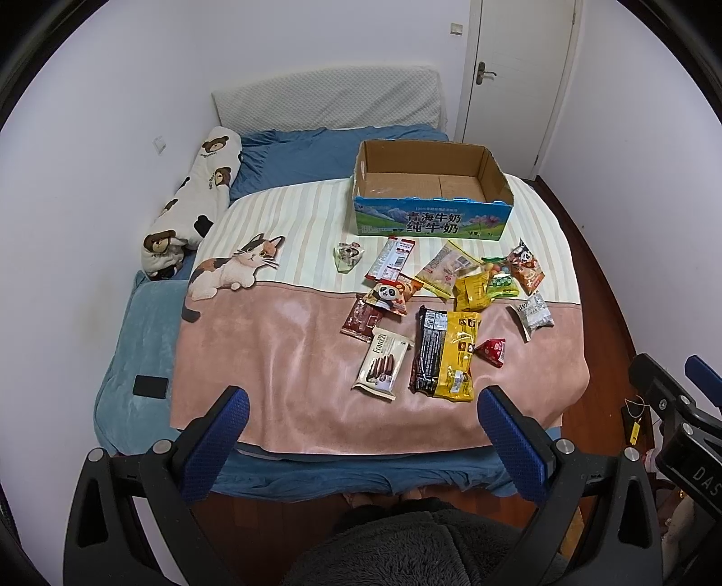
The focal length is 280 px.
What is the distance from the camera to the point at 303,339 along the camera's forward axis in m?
0.481

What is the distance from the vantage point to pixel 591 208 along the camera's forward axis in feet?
4.643

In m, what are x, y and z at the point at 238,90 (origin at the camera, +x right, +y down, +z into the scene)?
(-0.827, -1.423, 1.243)

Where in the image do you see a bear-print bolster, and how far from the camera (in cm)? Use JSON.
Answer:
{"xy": [194, 203], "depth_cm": 104.1}

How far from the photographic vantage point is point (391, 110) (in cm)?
147.8

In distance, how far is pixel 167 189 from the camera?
997mm

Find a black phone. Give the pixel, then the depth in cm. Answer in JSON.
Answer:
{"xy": [150, 386], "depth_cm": 66.5}

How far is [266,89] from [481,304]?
182.4 cm

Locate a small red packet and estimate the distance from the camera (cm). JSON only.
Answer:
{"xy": [492, 350], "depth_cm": 43.6}

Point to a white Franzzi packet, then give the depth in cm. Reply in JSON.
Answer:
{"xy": [383, 363], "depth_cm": 45.2}

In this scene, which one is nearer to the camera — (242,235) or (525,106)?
(242,235)

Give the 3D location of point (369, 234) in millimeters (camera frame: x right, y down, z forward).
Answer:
(11, -159, 581)

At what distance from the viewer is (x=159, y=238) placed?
0.832 metres

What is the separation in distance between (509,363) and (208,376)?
1.834 feet

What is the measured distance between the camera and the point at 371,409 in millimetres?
435

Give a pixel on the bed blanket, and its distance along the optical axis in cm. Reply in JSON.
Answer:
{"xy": [280, 351], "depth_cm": 46.5}

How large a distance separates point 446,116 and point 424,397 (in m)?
1.957

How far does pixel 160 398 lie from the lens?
0.650m

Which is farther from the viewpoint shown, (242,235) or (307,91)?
(307,91)

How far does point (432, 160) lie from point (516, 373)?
21.73 inches

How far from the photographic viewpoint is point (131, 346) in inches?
28.21

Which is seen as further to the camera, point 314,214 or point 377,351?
point 314,214

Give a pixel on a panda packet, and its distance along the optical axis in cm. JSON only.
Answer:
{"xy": [391, 293], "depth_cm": 49.6}
